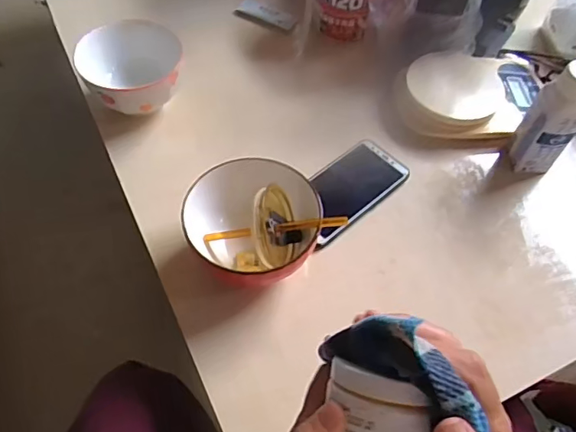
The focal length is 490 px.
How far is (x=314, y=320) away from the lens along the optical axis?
0.499 m

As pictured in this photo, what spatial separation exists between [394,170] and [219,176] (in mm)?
216

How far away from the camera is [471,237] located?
563 mm

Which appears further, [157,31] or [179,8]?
[179,8]

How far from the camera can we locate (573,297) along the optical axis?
53.6 centimetres

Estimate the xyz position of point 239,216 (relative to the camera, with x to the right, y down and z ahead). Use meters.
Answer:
(-0.050, 0.002, 0.508)

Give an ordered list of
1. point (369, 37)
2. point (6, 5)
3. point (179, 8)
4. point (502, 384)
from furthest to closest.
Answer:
point (6, 5) > point (179, 8) > point (369, 37) > point (502, 384)

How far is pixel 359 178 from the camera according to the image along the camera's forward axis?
1.931 ft

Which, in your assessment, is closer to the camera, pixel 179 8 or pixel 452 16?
pixel 452 16

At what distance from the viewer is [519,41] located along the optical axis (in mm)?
805

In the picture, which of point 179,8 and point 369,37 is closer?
point 369,37

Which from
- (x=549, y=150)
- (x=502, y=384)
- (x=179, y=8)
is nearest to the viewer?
(x=502, y=384)

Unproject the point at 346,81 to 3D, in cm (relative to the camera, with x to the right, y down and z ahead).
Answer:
(9.1, -20.8, 78.6)

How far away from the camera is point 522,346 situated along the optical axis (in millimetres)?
505

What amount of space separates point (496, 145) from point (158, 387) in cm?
49.8

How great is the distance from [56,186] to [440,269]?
39.15 inches

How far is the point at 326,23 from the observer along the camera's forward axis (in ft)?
2.433

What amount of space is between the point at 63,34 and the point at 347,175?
468 mm

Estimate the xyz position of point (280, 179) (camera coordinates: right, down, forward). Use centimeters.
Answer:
(-0.8, -3.6, 49.9)

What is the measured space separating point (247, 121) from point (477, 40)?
13.64 inches

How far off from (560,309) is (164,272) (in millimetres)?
422

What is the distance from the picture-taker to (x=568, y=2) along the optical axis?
73.2 cm

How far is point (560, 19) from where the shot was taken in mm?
741
